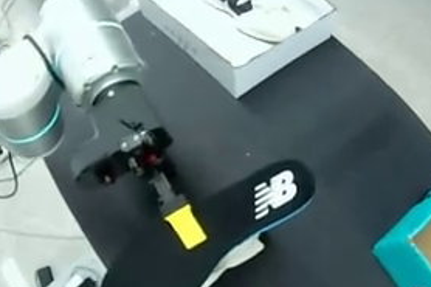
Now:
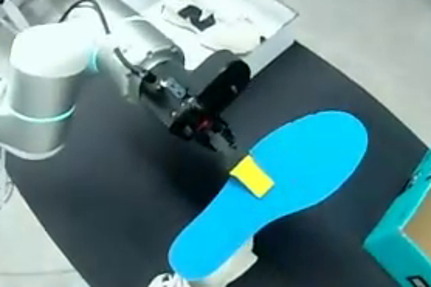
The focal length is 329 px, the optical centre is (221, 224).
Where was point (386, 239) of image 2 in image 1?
[395, 246]
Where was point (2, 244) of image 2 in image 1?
[21, 205]
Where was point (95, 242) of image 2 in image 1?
[106, 210]
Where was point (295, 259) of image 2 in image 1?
[301, 254]
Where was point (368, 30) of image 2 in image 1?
[412, 37]
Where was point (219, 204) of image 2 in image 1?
moved
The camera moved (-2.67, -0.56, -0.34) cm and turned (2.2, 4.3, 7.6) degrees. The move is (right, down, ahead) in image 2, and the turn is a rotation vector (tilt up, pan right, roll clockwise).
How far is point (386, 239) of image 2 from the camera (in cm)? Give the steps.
Same point in image 1: (395, 246)
Lens distortion: too large to triangulate
Estimated depth ≈ 48.7 cm
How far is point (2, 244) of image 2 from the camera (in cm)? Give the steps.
Same point in image 1: (21, 205)
Lens distortion: too large to triangulate
Estimated depth ≈ 138.7 cm
